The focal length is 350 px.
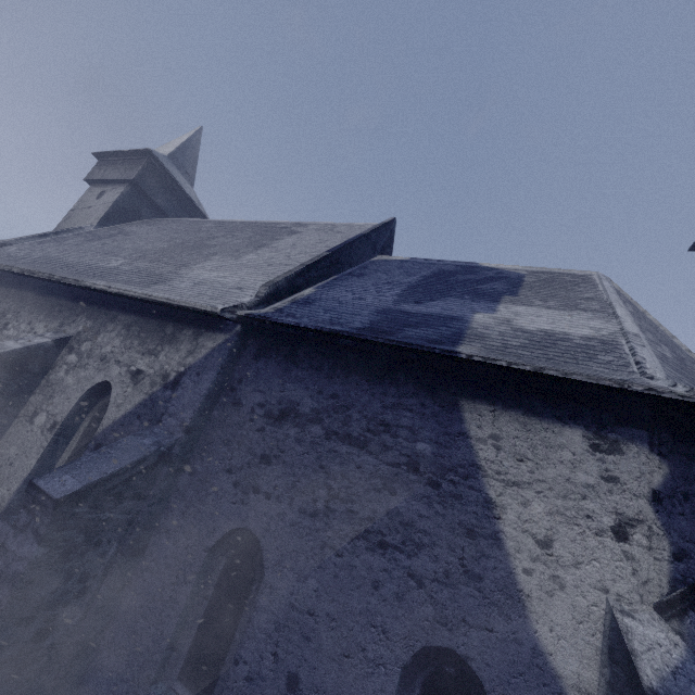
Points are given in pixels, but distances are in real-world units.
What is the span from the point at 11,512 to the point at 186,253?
7.06 m

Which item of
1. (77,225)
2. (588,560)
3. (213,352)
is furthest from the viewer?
(77,225)

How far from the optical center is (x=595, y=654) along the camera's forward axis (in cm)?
331

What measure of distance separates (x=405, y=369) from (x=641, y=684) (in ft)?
12.2

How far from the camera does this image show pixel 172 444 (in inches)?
215

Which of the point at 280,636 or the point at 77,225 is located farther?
the point at 77,225

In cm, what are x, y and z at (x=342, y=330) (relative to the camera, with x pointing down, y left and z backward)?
(-25, 7, -517)

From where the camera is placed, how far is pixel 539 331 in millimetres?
5434

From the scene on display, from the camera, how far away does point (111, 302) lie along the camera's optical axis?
7.83 metres

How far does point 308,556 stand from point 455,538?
1881mm

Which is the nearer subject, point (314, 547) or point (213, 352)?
point (314, 547)

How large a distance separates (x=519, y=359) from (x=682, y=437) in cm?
201

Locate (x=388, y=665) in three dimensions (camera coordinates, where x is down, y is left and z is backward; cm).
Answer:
(345, -44, -378)

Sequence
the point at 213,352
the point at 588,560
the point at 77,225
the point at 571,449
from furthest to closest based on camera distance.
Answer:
the point at 77,225, the point at 213,352, the point at 571,449, the point at 588,560

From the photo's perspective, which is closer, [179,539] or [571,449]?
[571,449]

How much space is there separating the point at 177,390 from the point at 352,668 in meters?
4.65

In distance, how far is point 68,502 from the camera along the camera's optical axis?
427 cm

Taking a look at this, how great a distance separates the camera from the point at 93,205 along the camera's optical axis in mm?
16141

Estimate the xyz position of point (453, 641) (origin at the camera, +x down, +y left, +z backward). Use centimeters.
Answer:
(312, -112, -369)

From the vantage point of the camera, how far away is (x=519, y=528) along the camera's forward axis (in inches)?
154

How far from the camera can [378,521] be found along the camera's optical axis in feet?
14.5

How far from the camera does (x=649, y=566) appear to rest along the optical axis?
352cm

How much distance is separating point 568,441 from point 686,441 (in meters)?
1.36
